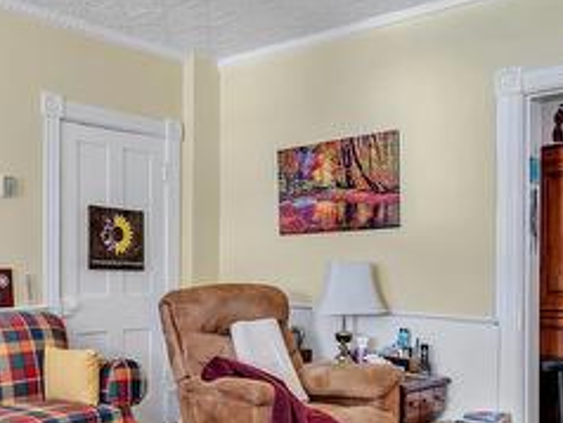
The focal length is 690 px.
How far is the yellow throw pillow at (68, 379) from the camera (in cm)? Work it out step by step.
Edge pixels: (71, 348), (71, 403)
Actual size ≈ 26.9 cm
Size in pixels = 403 − 348 = 55 px
Distance = focal length × actual size / size in pixels = 690 × 26.9 / 55 = 337.5 cm
